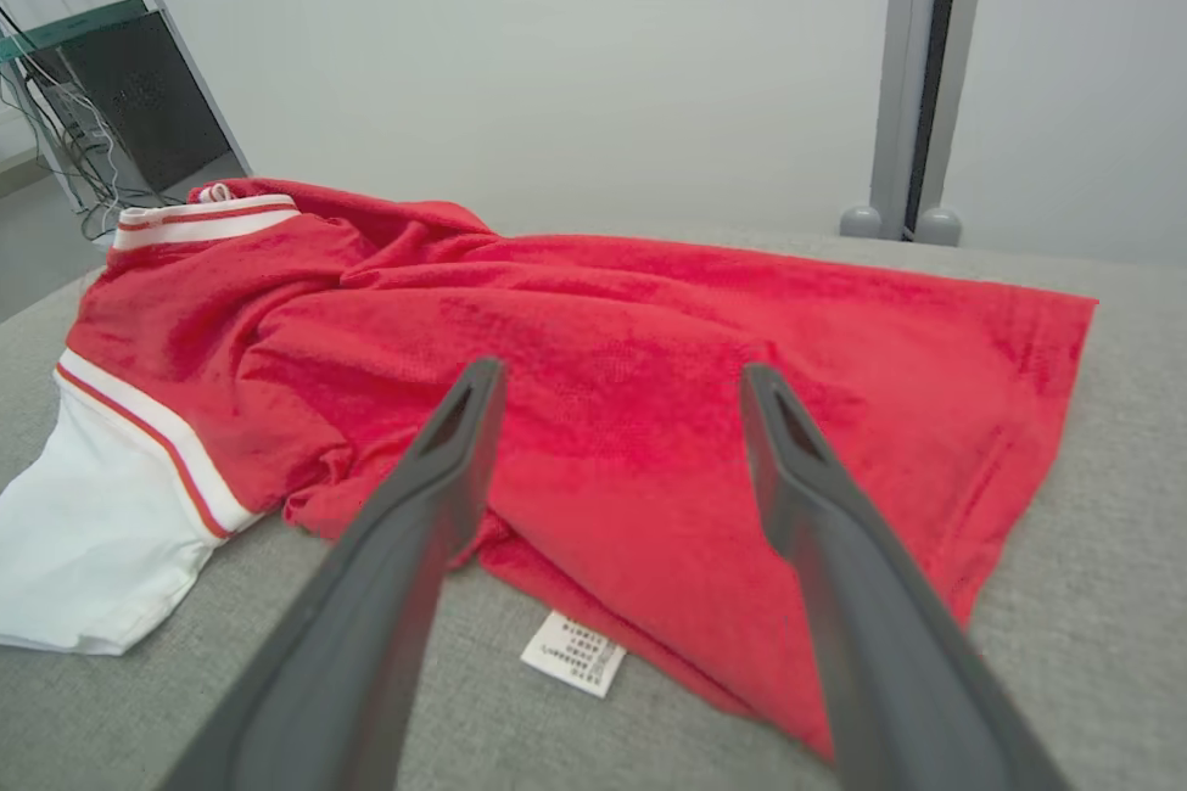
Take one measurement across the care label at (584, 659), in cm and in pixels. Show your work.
True span ~ 2.4 cm
Edge pixels: (534, 634), (614, 674)
Span in the image = sqrt((614 - 534)**2 + (674 - 634)**2) = 89 px
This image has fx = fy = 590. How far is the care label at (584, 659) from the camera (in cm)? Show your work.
Depth = focal length * true span / span in the image = 590 * 2.4 / 89 = 15.9 cm
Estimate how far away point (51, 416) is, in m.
0.30
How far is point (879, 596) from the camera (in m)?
0.07
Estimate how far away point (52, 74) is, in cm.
156.4
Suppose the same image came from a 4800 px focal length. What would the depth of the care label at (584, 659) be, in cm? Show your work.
Depth = focal length * true span / span in the image = 4800 * 2.4 / 89 = 129.4 cm
